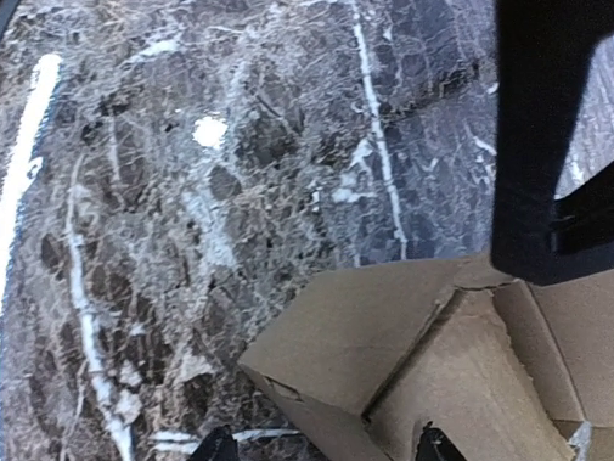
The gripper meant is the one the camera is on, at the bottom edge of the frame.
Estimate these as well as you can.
The alignment correction needed for the plain brown paper box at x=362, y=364 in the gripper's own frame is 1.0cm right and 0.6cm up.
The forward offset of the plain brown paper box from the gripper's fingertips along the tool axis is 2.8cm.
